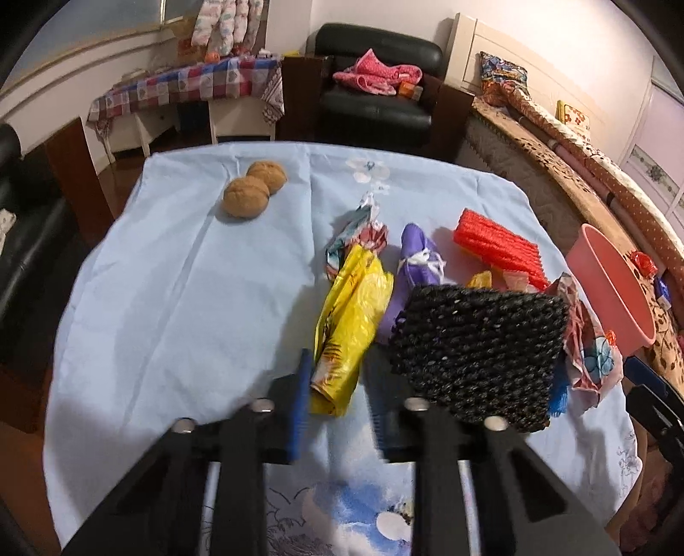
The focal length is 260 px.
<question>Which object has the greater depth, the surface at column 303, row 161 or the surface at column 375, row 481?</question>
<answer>Of the surface at column 303, row 161 and the surface at column 375, row 481, the more distant from the viewpoint is the surface at column 303, row 161.</answer>
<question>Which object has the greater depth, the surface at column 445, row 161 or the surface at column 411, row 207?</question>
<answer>Of the surface at column 445, row 161 and the surface at column 411, row 207, the more distant from the viewpoint is the surface at column 445, row 161.</answer>
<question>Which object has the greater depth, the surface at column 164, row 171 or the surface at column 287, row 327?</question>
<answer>Of the surface at column 164, row 171 and the surface at column 287, row 327, the more distant from the viewpoint is the surface at column 164, row 171.</answer>
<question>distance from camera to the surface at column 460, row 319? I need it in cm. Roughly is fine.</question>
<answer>The surface at column 460, row 319 appears at a camera distance of 12 cm.</answer>
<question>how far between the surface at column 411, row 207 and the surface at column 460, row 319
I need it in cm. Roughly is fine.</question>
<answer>Between the surface at column 411, row 207 and the surface at column 460, row 319, the distance is 16 cm.</answer>
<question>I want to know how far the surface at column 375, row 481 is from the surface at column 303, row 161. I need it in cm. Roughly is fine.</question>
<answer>The direct distance between the surface at column 375, row 481 and the surface at column 303, row 161 works out to 27 cm.</answer>
